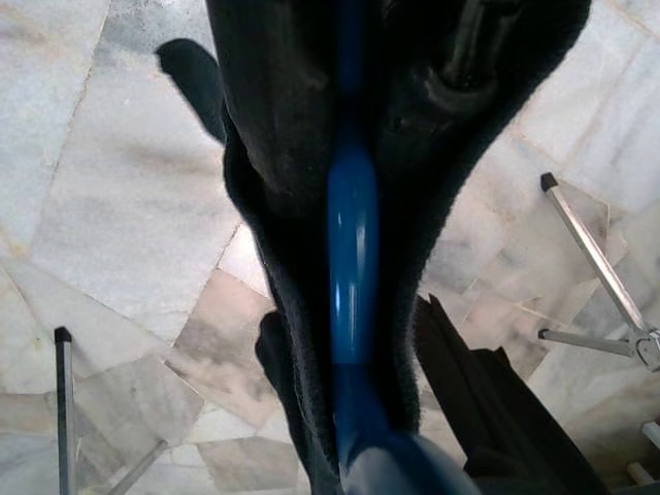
As for the point at (210, 403) and the point at (84, 229), the farther away is the point at (210, 403).
The point at (130, 132) lies at roughly 702 mm from the camera.
The camera's distance to the point at (120, 290) is greater than its distance to the point at (152, 91) by 168 mm.
Of the point at (303, 317) and the point at (118, 226), the shallower in depth is the point at (303, 317).
Going straight from the point at (303, 317) to the point at (152, 91) covers 718 mm.
